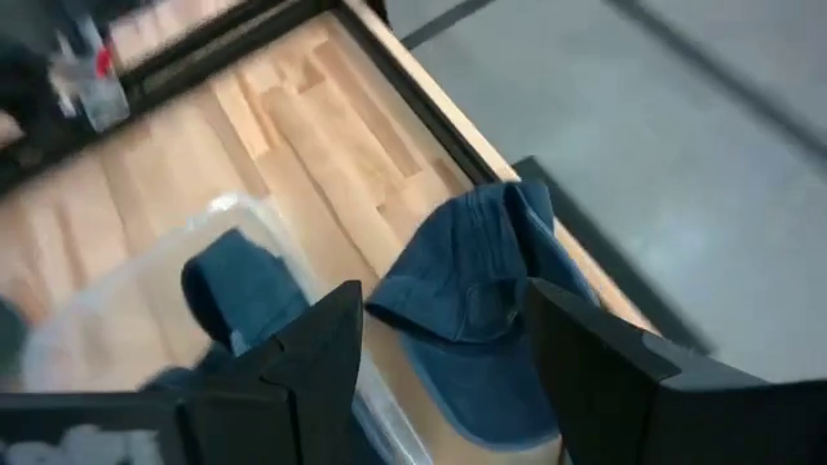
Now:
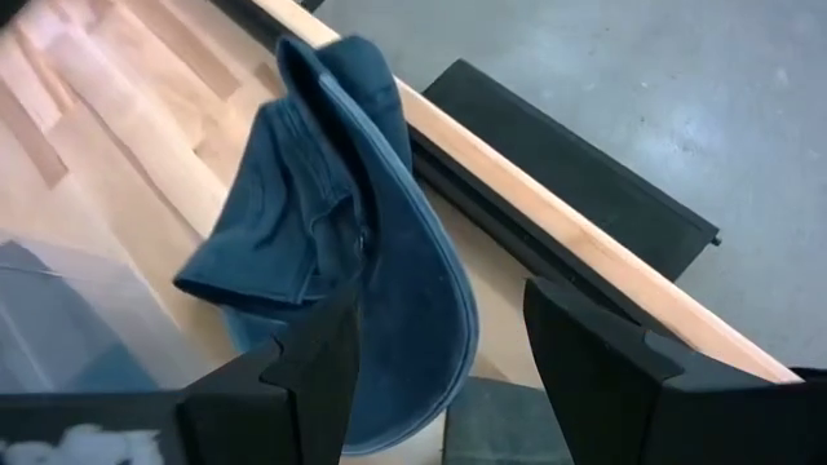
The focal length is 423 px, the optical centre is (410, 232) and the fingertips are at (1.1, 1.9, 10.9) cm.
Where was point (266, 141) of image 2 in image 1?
[448, 223]
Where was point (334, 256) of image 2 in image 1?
[483, 315]
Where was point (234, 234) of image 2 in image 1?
[411, 281]
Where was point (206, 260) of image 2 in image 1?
[397, 295]
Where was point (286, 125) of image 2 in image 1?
[470, 218]
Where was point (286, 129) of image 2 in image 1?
[469, 221]
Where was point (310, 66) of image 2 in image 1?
[521, 201]
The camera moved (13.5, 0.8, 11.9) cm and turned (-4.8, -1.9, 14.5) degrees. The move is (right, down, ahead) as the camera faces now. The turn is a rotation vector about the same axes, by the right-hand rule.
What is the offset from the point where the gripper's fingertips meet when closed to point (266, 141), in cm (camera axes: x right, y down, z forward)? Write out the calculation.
Match in image 1: (448, 223)
Lens distortion: small
With the camera's turn undone = (448, 223) rotated by (4.8, 1.9, -14.5) degrees = (454, 177)
Disparity in x = 454 − 266 = 188 px
Pixels from centre = 454 − 410 = 44 px
Depth = (focal length × move right − pixels from centre × move ahead) ÷ disparity = (423 × 13.5 − 44 × 11.9) ÷ 188 = (5710.5 − 523.6) ÷ 188 = 5186.9 ÷ 188 = 27.6 cm
Right of the camera = (x − centre x) × depth ÷ focal length = (266 − 410) × 27.6 ÷ 423 = -9.4 cm
Down from the camera = (y − centre y) × depth ÷ focal length = (141 − 232) × 27.6 ÷ 423 = -5.9 cm
From the fingertips = (right, down, depth) − fingertips = (-9.4, -5.9, 27.6) − (1.1, 1.9, 10.9) = (-10.5, -7.8, 16.7) cm
Is that point where the fingertips would close? no
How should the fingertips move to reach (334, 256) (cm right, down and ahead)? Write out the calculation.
Match in image 1: (483, 315)
Lens distortion: small
With the camera's turn undone = (483, 315) rotated by (4.8, 1.9, -14.5) degrees = (511, 257)
Disparity in x = 511 − 334 = 177 px
Pixels from centre = 511 − 410 = 101 px
Depth = (focal length × move right − pixels from centre × move ahead) ÷ disparity = (423 × 13.5 − 101 × 11.9) ÷ 177 = (5710.5 − 1201.9) ÷ 177 = 4508.6 ÷ 177 = 25.5 cm
Right of the camera = (x − centre x) × depth ÷ focal length = (334 − 410) × 25.5 ÷ 423 = -4.6 cm
Down from the camera = (y − centre y) × depth ÷ focal length = (256 − 232) × 25.5 ÷ 423 = 1.4 cm
From the fingertips = (right, down, depth) − fingertips = (-4.6, 1.4, 25.5) − (1.1, 1.9, 10.9) = (-5.7, -0.5, 14.6) cm
Is that point where the fingertips would close? no
